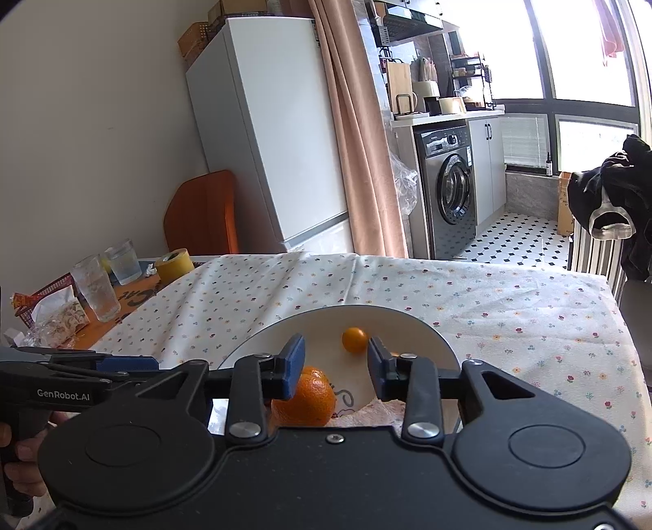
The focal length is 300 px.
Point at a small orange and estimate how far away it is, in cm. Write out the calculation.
Pixel: (354, 339)
Endpoints: (355, 327), (355, 353)
Size in pixels = 353 - 327 = 26 px
Real size: about 2.4 cm
Distance = focal length * real size / size in pixels = 300 * 2.4 / 26 = 27.7 cm
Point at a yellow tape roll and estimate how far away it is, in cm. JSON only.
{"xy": [175, 263], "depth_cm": 55.0}
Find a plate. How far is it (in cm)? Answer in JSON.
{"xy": [401, 332], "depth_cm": 25.9}
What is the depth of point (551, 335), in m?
0.23
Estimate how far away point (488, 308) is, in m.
0.30
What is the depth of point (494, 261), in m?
1.71
